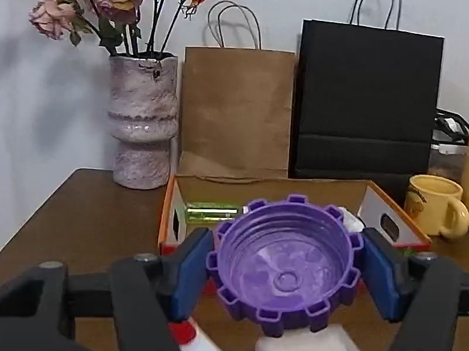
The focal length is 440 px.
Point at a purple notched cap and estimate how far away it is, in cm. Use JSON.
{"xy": [285, 267], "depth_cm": 14.5}
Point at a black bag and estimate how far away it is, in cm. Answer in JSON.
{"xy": [367, 98], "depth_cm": 76.3}
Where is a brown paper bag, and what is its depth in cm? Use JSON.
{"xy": [238, 110], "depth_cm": 78.8}
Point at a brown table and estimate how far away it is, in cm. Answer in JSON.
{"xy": [57, 238], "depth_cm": 54.5}
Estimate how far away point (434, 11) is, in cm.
84.9
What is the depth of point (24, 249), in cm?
49.9
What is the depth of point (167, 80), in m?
0.733
